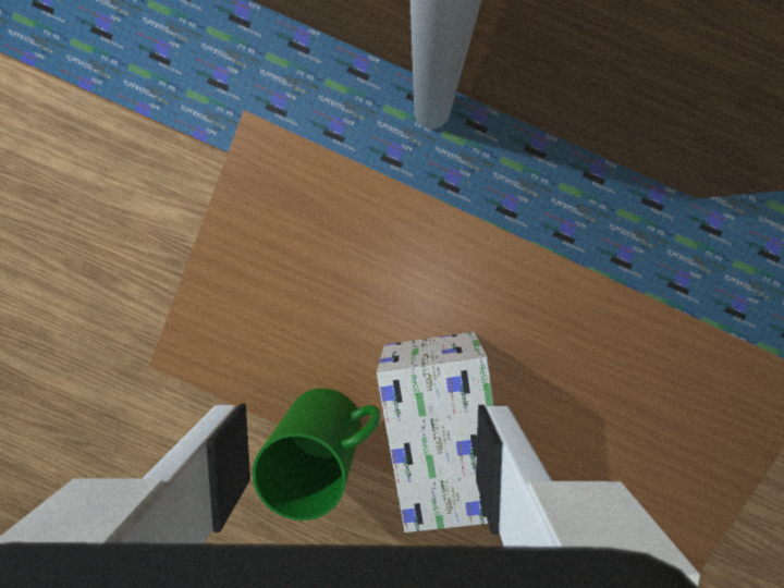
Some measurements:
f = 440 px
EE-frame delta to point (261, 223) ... Left by 5.4 in, up by 2.2 in and forward by 14.5 in.
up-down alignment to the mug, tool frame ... Down by 8.1 in.
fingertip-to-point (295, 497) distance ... 14.3 in.
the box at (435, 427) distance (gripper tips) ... 11.6 in.
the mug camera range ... 19.2 in.
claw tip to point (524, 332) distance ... 15.3 in.
